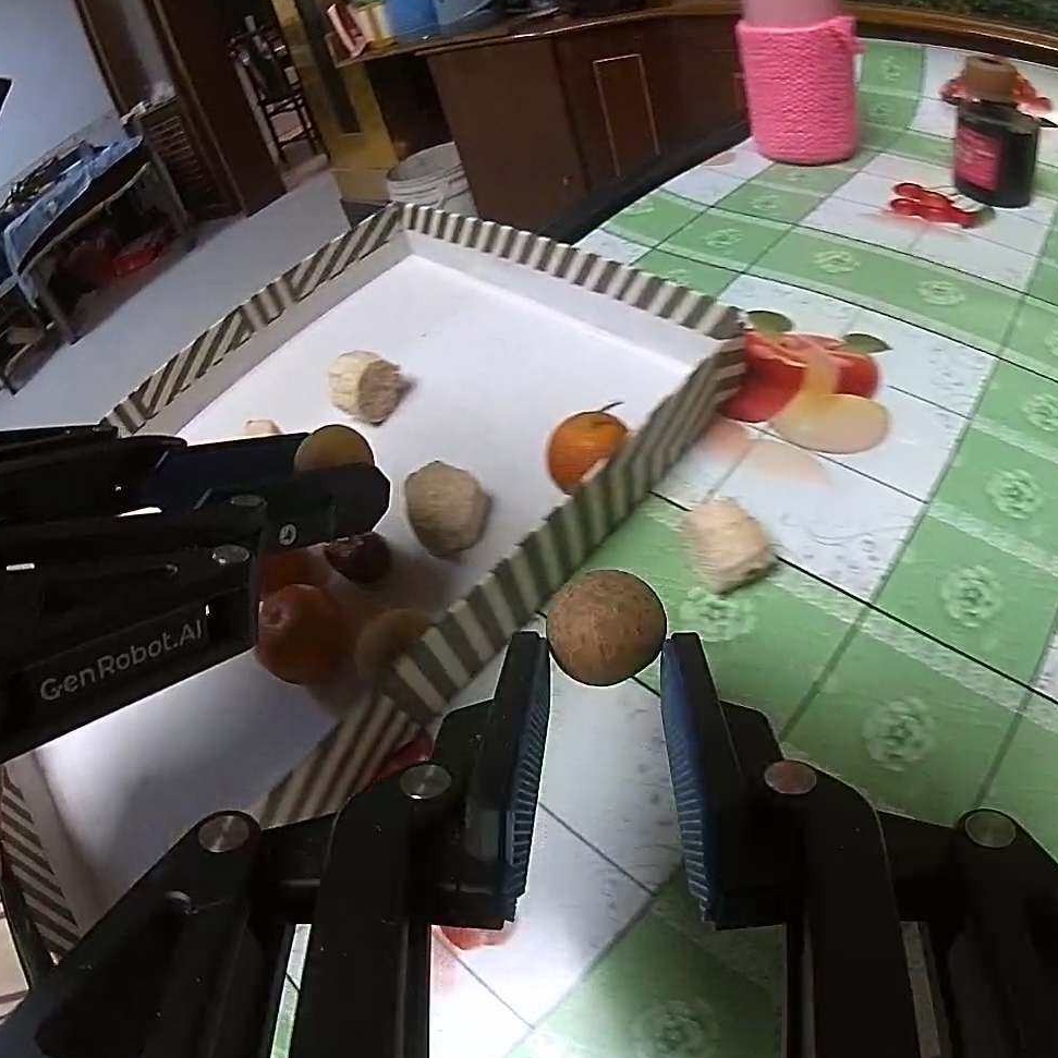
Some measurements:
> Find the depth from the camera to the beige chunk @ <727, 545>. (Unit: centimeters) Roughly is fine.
Around 19 cm.
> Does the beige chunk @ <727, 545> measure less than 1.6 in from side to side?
Yes.
